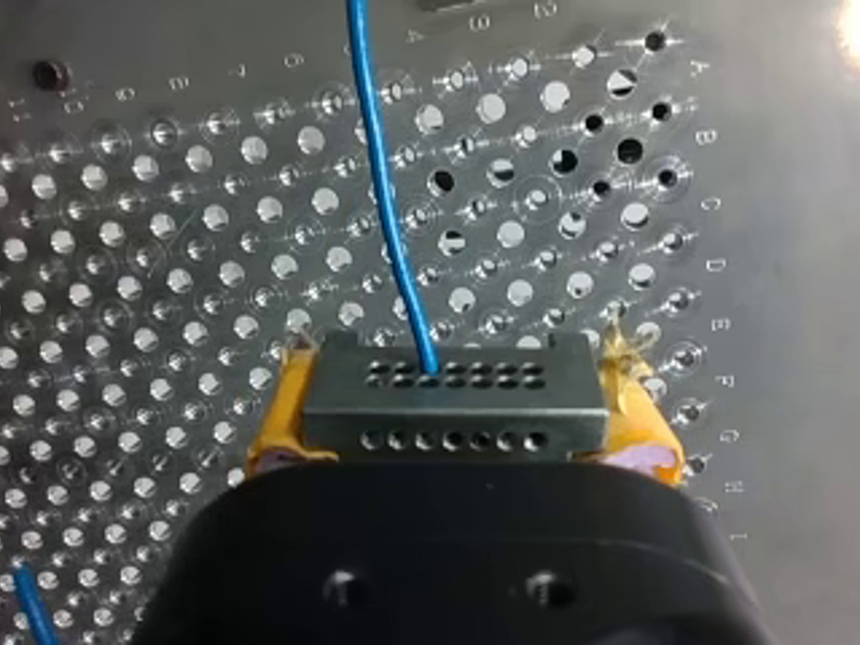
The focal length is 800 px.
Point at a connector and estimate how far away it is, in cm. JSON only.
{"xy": [455, 428], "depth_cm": 11.6}
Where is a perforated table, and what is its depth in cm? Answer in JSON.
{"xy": [87, 270], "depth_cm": 29.5}
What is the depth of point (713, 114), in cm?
24.5
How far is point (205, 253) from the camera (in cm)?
28.7
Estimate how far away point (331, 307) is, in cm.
28.5
